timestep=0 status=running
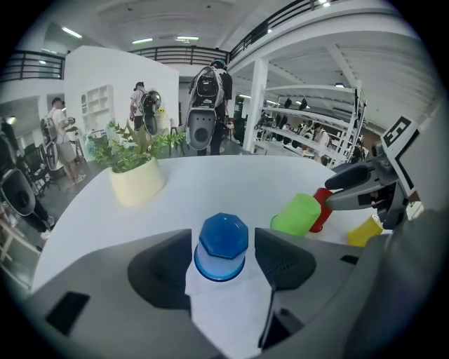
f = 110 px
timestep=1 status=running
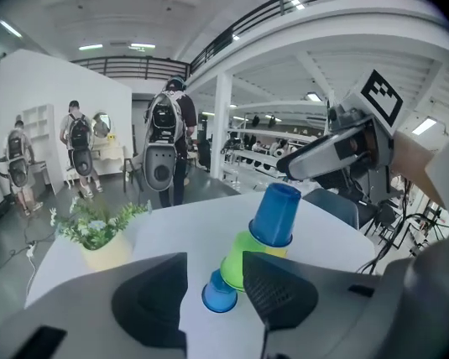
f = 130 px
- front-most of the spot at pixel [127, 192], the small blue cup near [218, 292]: the small blue cup near [218, 292]
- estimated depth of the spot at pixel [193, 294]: 20.2 centimeters
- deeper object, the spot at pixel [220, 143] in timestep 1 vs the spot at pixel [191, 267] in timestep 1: the spot at pixel [220, 143] in timestep 1
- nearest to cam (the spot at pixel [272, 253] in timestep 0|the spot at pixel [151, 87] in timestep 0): the spot at pixel [272, 253] in timestep 0
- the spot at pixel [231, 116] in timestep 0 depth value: 534.2 centimeters
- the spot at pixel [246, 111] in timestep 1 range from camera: 260.5 centimeters
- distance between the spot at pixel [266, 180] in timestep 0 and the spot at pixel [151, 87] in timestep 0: 384.2 centimeters
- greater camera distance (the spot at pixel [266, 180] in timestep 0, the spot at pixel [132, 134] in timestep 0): the spot at pixel [266, 180] in timestep 0
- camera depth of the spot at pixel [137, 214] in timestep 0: 17.6 centimeters
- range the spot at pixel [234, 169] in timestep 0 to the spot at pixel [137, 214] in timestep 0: 30.5 centimeters
